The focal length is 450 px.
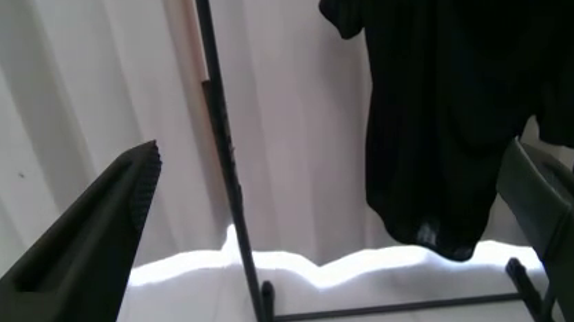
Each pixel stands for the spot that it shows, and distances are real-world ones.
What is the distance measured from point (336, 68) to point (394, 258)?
2.007 feet

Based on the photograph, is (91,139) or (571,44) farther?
(91,139)

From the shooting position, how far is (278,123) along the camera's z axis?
119.6 cm

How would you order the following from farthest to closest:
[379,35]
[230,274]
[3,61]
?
[230,274] → [3,61] → [379,35]

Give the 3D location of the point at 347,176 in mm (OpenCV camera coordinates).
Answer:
(170, 45, 1260)

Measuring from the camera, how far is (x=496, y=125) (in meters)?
0.710

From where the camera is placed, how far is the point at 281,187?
129.9 cm

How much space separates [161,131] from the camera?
123.6 cm

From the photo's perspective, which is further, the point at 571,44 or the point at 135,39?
the point at 135,39

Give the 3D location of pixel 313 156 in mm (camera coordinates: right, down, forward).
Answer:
(71, -13, 1228)

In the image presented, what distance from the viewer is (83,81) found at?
1.130m

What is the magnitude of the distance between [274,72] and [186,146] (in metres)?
0.338

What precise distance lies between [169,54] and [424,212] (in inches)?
28.43

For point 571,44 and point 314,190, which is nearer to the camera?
point 571,44

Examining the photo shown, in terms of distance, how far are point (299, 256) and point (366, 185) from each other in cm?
43.2

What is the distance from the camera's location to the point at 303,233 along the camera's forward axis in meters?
1.370

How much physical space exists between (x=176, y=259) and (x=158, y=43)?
683 millimetres

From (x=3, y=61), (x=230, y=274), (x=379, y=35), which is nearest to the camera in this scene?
(x=379, y=35)

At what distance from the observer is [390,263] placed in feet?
4.366

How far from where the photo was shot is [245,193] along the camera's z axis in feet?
4.352

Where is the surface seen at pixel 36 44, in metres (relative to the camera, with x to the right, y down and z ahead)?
(-0.593, -0.276, 1.065)

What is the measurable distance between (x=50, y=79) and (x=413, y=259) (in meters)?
1.109

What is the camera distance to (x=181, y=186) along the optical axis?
1330mm
